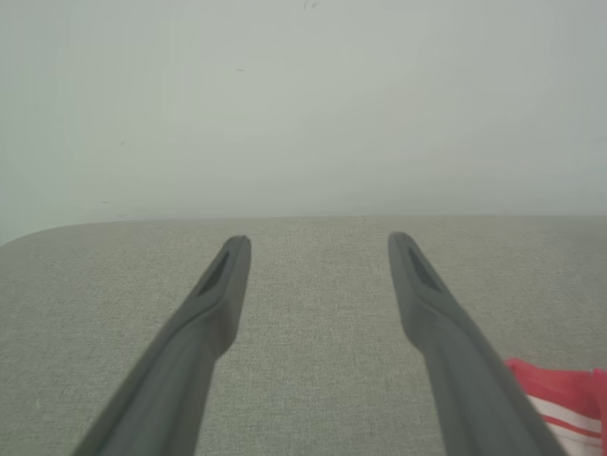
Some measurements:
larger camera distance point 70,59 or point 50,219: point 50,219
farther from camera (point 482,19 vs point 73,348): point 482,19
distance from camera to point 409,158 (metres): 0.61
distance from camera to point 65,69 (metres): 0.55
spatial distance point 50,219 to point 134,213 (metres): 0.17
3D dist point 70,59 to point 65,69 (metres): 0.02
